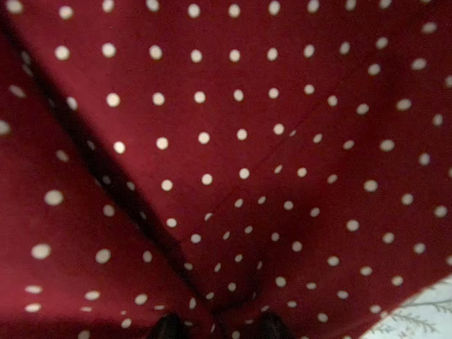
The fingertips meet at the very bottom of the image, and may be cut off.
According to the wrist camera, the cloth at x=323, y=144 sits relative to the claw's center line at 64 mm up.
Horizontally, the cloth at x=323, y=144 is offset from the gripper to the right.
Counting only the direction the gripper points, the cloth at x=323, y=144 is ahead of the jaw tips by 27 mm.
